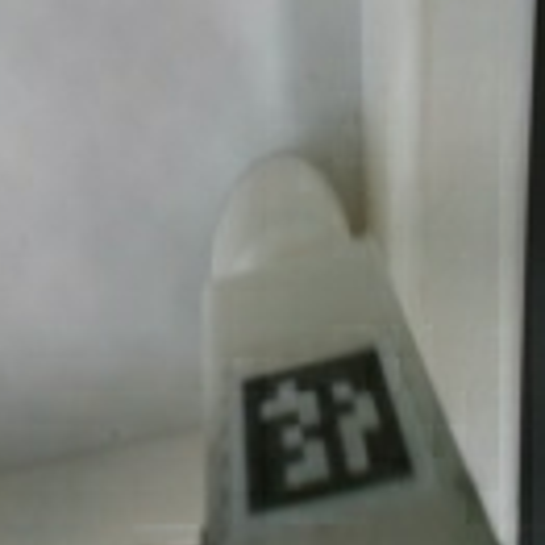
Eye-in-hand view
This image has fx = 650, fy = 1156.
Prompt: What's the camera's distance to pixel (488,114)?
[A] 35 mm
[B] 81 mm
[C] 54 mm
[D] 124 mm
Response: [D] 124 mm

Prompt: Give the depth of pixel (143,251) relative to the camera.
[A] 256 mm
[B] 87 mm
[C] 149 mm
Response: [C] 149 mm

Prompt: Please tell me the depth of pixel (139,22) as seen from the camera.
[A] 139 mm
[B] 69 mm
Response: [A] 139 mm

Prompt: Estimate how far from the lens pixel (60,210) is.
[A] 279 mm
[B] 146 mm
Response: [B] 146 mm

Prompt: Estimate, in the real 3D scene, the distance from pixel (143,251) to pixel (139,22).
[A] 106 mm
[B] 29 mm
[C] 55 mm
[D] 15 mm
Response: [B] 29 mm

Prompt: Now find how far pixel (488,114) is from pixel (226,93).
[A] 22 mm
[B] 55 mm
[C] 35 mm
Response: [B] 55 mm

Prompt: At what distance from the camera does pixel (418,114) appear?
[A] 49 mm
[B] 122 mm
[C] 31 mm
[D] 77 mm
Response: [B] 122 mm

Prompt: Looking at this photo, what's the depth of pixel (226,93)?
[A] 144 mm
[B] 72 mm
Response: [A] 144 mm

